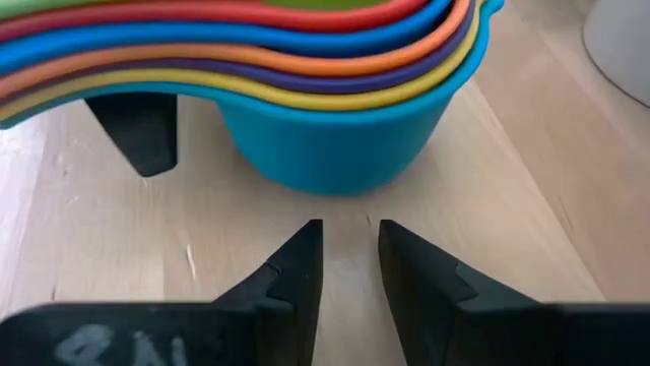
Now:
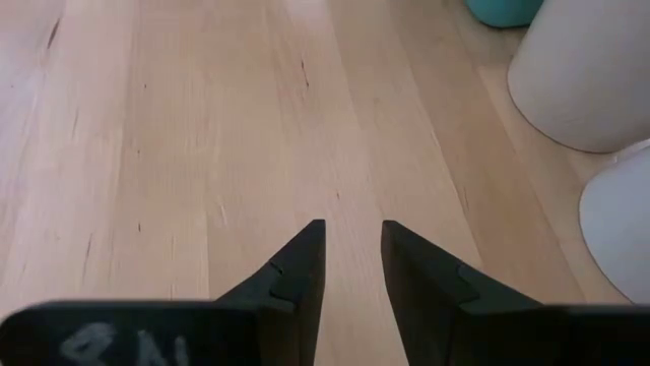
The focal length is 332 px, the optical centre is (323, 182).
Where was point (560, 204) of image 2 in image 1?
out of view
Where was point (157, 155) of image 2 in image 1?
[96, 173]
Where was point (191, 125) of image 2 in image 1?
hidden
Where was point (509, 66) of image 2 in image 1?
[584, 27]
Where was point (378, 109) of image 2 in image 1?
hidden
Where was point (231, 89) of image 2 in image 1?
hidden
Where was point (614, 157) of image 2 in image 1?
out of view
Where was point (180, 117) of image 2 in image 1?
hidden
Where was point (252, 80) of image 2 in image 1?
hidden
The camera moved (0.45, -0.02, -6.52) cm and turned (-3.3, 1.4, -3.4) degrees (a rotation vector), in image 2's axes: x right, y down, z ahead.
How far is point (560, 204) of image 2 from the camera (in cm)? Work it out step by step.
Same point in image 1: out of view, so can't triangulate
Depth ~ 19.4 cm
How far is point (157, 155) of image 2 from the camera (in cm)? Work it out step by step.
Same point in image 1: (96, 173)
Lens distortion: small
Without the rotation = (96, 173) rotated by (3.3, -1.4, 3.4) degrees = (84, 139)
Shift in x = 84 - 157 = -73 px
Pixels from centre = 84 - 323 = -239 px
Depth = (focal length * move right - pixels from centre * move ahead) / shift = (332 * 0.45 - (-239) * (-6.52)) / (-73) = (149.4 - 1558.28) / (-73) = -1408.88 / (-73) = 19.3 cm
